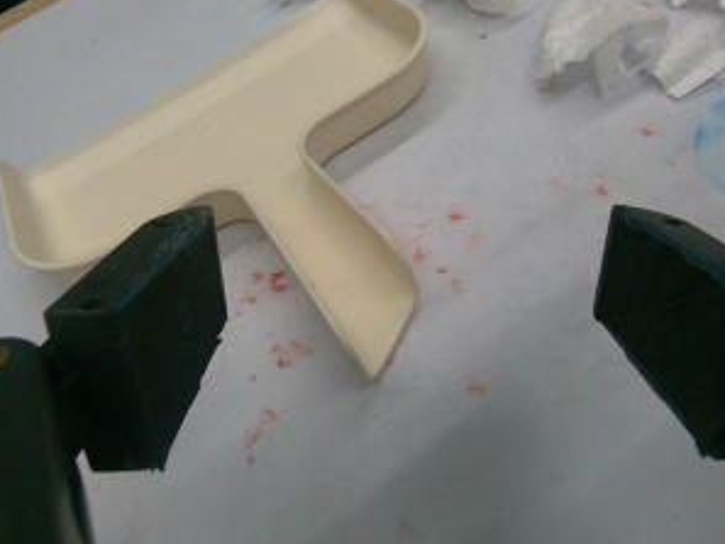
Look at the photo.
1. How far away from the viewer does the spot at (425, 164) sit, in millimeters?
Around 183 millimeters
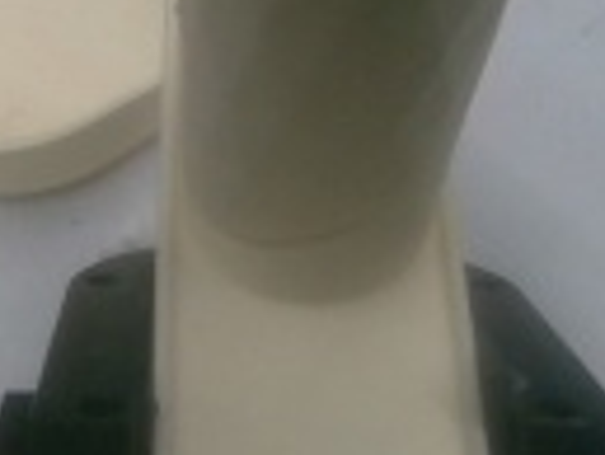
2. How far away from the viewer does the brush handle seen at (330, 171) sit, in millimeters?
Around 90 millimeters
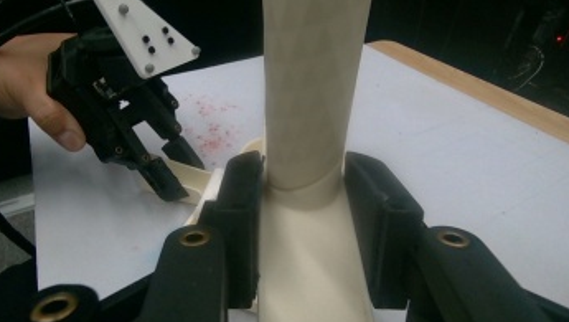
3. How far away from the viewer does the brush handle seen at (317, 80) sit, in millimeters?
Around 78 millimeters
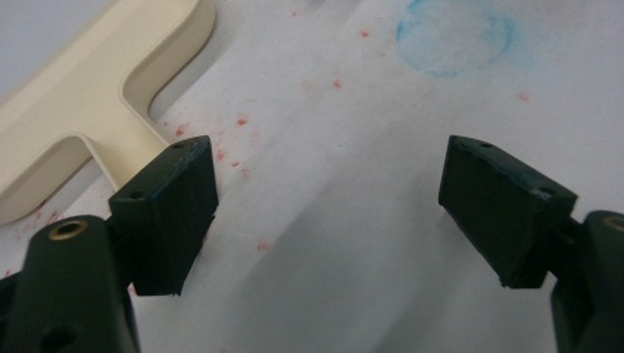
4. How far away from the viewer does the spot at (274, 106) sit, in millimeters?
Around 141 millimeters
